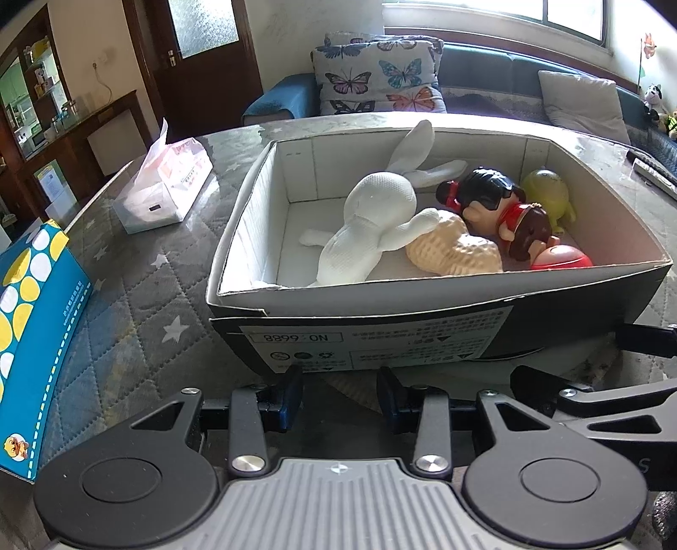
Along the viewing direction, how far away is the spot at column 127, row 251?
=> 11.5 inches.
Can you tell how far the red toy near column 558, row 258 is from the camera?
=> 6.1 inches.
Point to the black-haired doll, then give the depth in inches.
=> column 499, row 207, 7.9 inches
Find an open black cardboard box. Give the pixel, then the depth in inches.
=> column 444, row 334, 5.4 inches
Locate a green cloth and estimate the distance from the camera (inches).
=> Can't see any green cloth.
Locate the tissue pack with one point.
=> column 165, row 190
